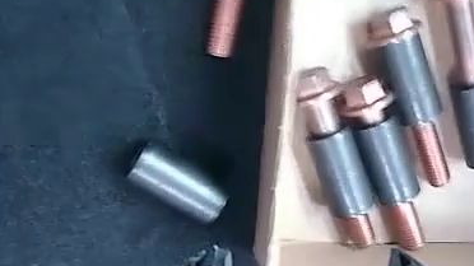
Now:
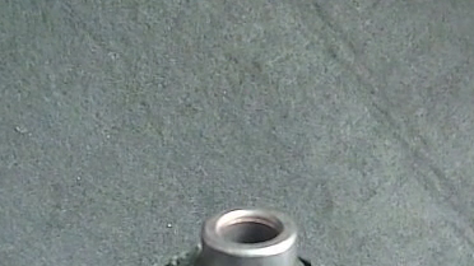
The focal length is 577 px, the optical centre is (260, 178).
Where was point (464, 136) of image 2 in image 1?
out of view
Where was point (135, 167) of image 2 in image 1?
out of view
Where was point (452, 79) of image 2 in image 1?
out of view
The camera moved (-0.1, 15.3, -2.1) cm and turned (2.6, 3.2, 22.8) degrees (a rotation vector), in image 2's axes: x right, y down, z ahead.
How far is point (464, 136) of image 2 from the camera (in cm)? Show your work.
Same point in image 1: out of view, so can't triangulate
Estimated depth ≈ 32.7 cm
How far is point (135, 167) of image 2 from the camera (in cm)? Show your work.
Same point in image 1: out of view, so can't triangulate
Estimated depth ≈ 25.7 cm
